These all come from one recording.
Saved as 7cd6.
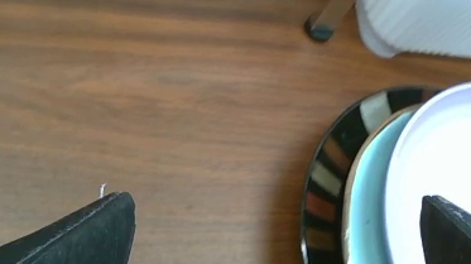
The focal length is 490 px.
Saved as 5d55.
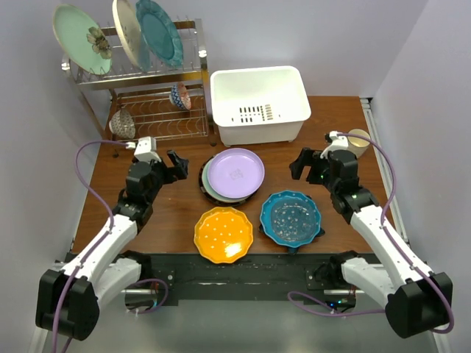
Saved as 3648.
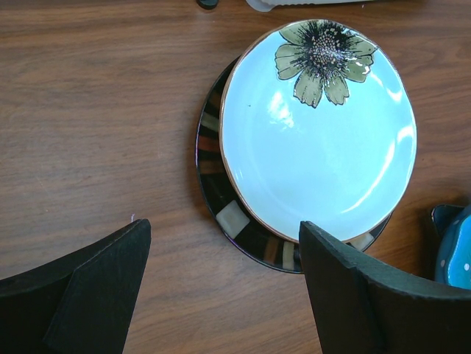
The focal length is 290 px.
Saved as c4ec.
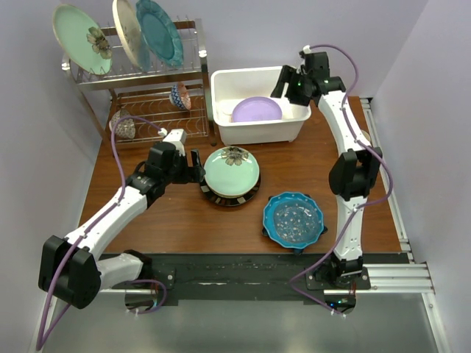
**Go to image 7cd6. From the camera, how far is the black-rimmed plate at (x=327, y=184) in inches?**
11.9

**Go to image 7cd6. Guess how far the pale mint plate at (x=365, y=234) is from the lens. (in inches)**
10.5

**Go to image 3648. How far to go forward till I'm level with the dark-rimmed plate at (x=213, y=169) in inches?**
3.5

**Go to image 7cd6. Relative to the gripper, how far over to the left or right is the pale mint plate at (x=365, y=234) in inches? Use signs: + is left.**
-1.7

